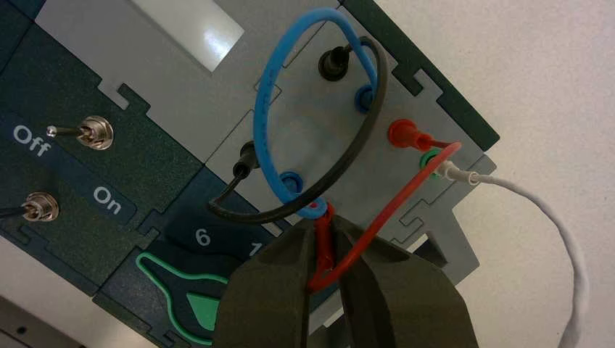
Given 500 mm, is the point at 579,178 nearer the camera than that?
yes

what is distance of the point at 35,141 to the camera
A rough figure will do. Use a full sentence.
The point at 35,141 lies at roughly 156 mm from the camera.

Between the point at 439,239 and the point at 526,325, which is further from where the shot was taken? Use a full sentence.
Of the point at 526,325 and the point at 439,239, the one with the larger depth is the point at 526,325.

In this image, is the point at 479,83 over 150 mm away from the camera?
yes

